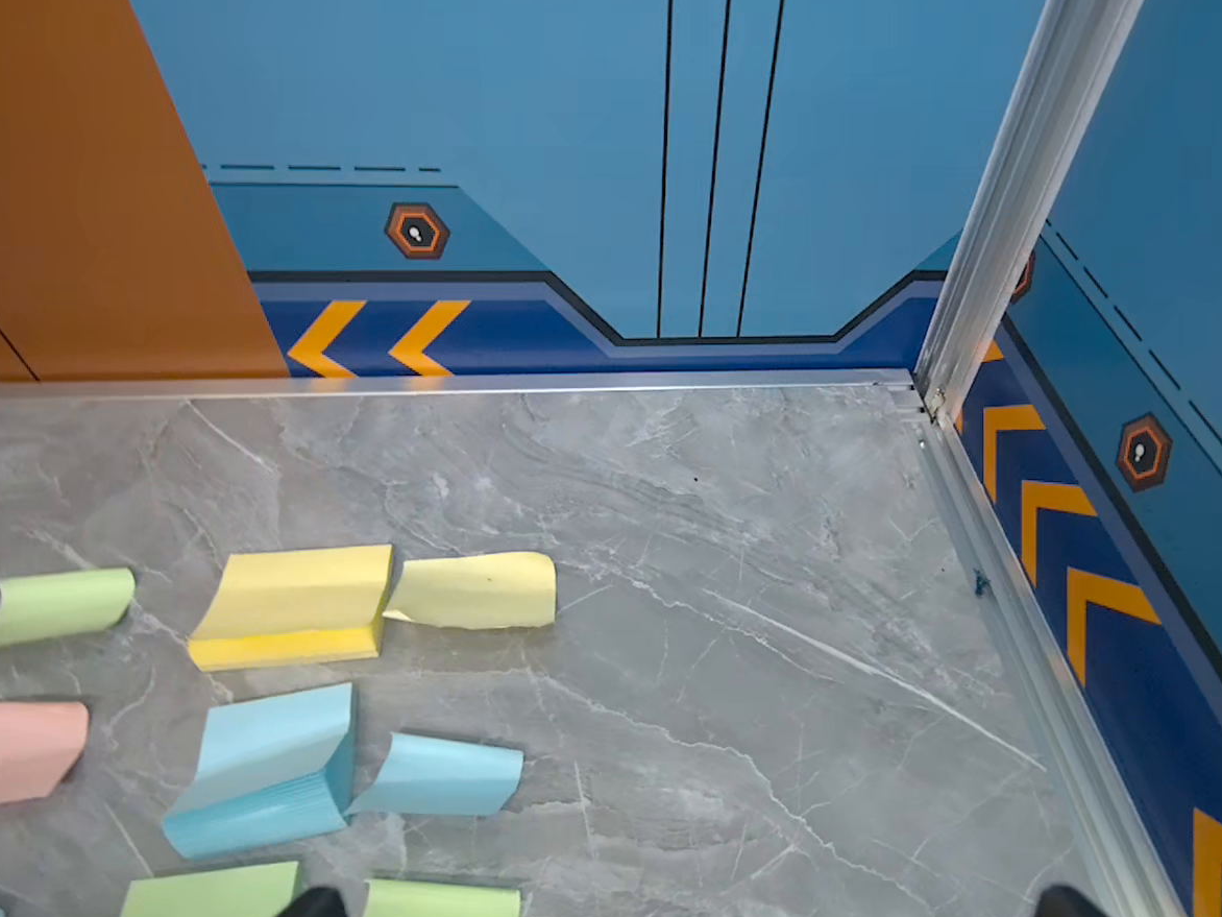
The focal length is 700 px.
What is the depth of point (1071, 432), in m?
0.514
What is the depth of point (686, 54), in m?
0.467
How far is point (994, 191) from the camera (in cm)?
54.6
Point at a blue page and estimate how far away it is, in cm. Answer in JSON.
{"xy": [436, 779], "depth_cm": 39.0}
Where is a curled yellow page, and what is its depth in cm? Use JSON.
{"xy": [297, 605], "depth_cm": 44.0}
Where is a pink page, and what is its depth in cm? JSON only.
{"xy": [5, 749], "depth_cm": 37.6}
